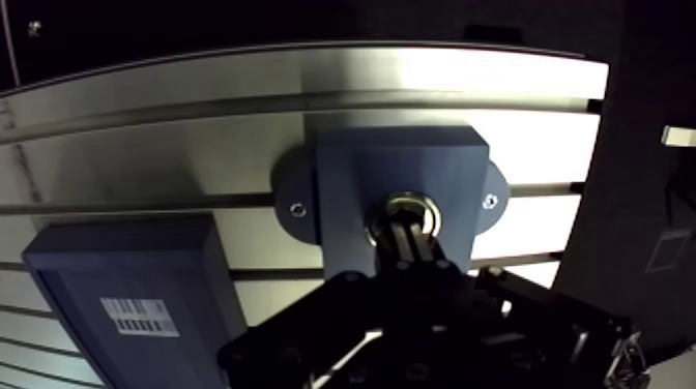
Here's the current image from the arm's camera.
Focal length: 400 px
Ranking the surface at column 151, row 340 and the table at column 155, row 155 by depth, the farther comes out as the surface at column 151, row 340.
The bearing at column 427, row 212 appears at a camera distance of seventeen centimetres.
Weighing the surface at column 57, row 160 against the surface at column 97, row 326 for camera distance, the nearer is the surface at column 57, row 160.
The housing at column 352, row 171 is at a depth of seventeen centimetres.
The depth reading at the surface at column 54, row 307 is twenty centimetres.
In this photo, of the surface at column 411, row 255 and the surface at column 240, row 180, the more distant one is the surface at column 240, row 180.
